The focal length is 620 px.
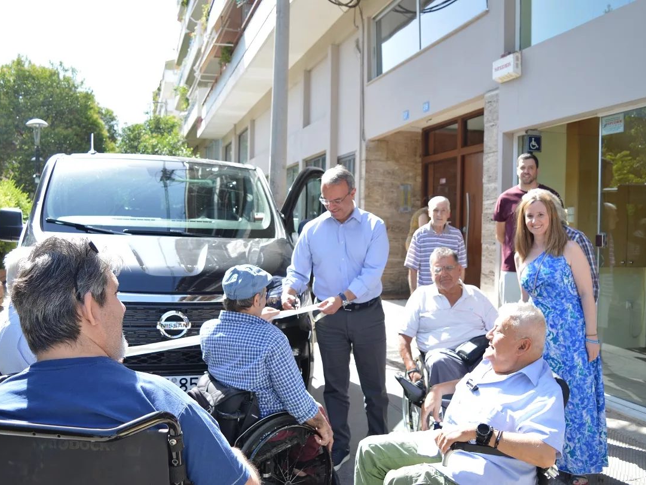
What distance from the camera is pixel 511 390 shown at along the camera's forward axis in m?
2.77

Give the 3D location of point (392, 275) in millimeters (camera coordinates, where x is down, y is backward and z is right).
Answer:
(649, -12259, 1366)

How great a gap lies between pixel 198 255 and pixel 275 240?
35.8 inches

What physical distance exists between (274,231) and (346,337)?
134 cm

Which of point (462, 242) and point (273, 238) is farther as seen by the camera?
point (462, 242)

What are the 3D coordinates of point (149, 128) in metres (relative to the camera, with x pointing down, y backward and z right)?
(-6.18, -33.55, -9.47)

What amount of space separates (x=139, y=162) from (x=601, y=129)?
4.53 meters

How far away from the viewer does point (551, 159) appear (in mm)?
7440

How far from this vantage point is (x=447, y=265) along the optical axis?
165 inches

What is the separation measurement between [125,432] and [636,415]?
5.12 m

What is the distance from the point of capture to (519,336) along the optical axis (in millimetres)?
2815

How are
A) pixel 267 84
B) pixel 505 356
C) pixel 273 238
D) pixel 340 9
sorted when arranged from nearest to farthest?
pixel 505 356 < pixel 273 238 < pixel 340 9 < pixel 267 84

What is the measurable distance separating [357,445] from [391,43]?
8.73 m

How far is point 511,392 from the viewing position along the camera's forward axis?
276 centimetres

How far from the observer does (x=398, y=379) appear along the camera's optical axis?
350 centimetres

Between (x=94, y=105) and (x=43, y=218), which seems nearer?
(x=43, y=218)

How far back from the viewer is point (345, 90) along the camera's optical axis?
44.3ft

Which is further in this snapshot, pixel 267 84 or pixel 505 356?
pixel 267 84

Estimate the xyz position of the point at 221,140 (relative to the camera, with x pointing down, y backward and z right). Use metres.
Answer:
(-4.95, -30.12, -4.96)

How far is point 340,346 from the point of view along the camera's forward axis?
424 cm

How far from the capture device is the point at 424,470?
2.73 meters

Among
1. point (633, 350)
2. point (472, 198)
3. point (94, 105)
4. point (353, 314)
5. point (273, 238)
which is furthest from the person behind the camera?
point (94, 105)

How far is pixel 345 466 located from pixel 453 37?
6.89 meters
